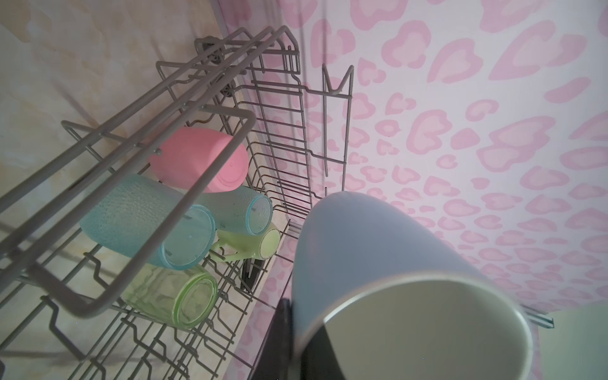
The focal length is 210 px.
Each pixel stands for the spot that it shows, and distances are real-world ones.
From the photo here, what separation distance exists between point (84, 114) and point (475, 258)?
928mm

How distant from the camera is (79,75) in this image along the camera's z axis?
0.692ft

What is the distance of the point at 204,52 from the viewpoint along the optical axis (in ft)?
0.960

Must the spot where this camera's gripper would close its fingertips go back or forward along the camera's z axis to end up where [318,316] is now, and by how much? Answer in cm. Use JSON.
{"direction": "back", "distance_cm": 2.8}

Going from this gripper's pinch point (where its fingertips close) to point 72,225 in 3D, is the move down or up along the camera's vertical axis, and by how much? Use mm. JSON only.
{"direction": "up", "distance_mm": 34}

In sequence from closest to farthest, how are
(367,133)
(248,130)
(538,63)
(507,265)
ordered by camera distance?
1. (248,130)
2. (538,63)
3. (367,133)
4. (507,265)

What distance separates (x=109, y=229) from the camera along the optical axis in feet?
0.609

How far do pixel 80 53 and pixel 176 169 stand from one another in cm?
13.5

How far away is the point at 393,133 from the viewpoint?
0.431 meters

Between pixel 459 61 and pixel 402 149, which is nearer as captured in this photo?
pixel 459 61

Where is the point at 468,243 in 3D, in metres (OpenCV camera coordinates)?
(0.498, 0.144, 0.609)

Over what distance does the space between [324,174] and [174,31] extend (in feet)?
1.458

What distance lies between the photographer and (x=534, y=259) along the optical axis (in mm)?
550

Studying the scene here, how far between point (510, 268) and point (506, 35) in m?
0.641

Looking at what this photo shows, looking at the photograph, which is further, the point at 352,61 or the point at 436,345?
the point at 352,61

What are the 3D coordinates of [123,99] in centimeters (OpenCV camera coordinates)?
(-20.4, -10.0, 25.0)

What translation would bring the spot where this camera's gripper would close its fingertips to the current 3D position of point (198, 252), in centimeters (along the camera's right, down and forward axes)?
(-9.4, 0.6, 11.3)

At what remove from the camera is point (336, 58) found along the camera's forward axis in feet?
1.169

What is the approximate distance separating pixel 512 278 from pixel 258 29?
3.076ft

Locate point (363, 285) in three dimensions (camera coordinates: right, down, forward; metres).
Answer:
(0.020, 0.026, 0.063)

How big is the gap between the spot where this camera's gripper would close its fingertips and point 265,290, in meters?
0.875

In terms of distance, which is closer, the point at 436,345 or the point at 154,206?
the point at 436,345

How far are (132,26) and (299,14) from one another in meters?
0.224

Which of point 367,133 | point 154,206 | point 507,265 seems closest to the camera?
point 154,206

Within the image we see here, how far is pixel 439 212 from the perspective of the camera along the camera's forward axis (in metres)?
0.559

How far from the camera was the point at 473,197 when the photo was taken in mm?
478

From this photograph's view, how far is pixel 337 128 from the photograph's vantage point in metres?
0.473
